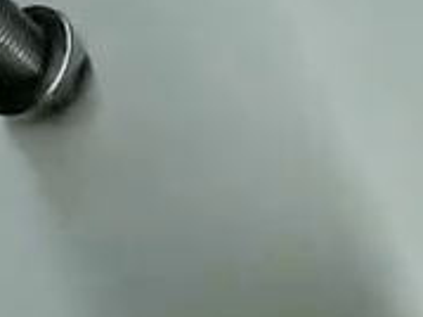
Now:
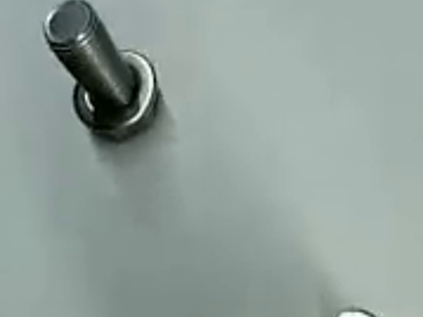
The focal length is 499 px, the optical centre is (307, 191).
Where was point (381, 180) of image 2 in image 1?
[379, 188]
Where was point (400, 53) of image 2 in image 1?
[416, 8]
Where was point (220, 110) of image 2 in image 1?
[164, 81]
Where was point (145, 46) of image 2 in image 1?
out of view
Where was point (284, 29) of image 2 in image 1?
out of view
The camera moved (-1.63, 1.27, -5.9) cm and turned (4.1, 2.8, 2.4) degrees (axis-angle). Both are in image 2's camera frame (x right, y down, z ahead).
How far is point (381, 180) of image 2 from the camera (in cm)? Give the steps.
Same point in image 1: (379, 188)
Lens distortion: small
Without the rotation = (379, 188) rotated by (-4.1, -2.8, -2.4) degrees = (355, 221)
Shift in y = 221 - 180 = 41 px
Pixels from centre = 221 - 191 = 30 px
Depth = (focal length * move down - pixels from centre * move ahead) / shift = (499 * 1.27 - 30 * (-5.9)) / 41 = (633.73 - (-177)) / 41 = 810.73 / 41 = 19.8 cm
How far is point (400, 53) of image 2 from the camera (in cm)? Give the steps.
Same point in image 1: (416, 8)
Lens distortion: too large to triangulate
Depth ~ 21.6 cm
